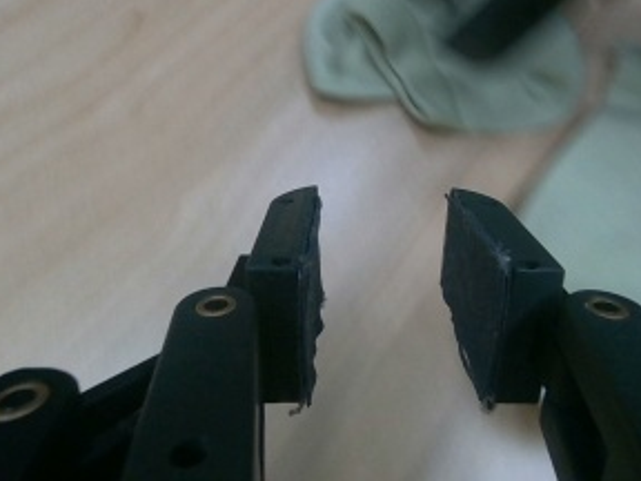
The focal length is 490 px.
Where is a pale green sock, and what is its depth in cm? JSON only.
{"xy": [379, 56], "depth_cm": 21.1}
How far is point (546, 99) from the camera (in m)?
0.20
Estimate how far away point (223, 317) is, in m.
0.07
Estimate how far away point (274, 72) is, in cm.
20.6
